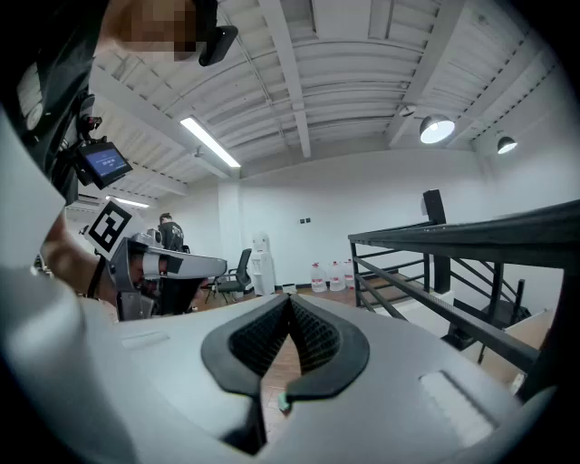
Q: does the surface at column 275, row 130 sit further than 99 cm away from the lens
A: Yes
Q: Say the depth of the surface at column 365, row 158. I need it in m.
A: 2.402 m or so.
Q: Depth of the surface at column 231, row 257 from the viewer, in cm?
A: Around 263.8 cm.
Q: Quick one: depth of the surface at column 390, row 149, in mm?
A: The surface at column 390, row 149 sits about 2300 mm away.
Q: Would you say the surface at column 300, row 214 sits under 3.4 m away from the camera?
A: Yes
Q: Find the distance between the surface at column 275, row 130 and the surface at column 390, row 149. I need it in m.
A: Somewhere around 2.362 m.
